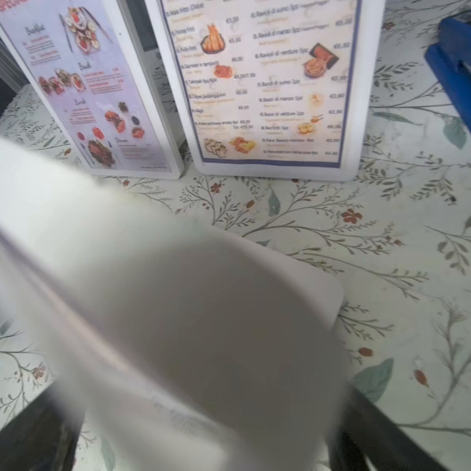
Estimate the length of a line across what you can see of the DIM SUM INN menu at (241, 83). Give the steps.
Actual span ≈ 13.9 cm
Opposite edges: (183, 83), (348, 83)
Apparent span = 348 - 183 = 165 px
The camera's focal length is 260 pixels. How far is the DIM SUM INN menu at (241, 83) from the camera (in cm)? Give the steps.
Depth = focal length * actual span / apparent span = 260 * 13.9 / 165 = 21.9 cm
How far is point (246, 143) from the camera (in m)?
0.266
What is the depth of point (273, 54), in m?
0.203
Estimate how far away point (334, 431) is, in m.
0.084
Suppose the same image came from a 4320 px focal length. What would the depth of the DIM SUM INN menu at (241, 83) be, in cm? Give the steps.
Depth = focal length * actual span / apparent span = 4320 * 13.9 / 165 = 363.9 cm
